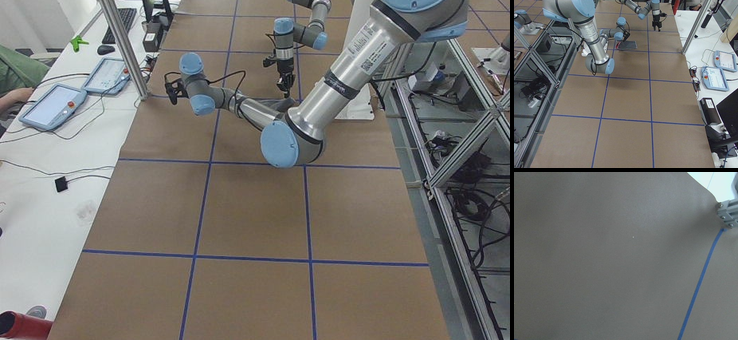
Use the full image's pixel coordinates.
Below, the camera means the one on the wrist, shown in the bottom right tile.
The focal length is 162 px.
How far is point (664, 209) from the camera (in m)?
0.315
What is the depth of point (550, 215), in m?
0.235
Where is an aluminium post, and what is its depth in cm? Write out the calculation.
Position in the image: (727, 214)
Edges: (727, 200), (727, 225)
Span in the image = 225 - 200 = 25 px
Physical span ≈ 6.0 cm
Distance from the camera = focal length * physical span / span in the image = 162 * 6.0 / 25 = 38.9 cm
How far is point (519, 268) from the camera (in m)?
0.220
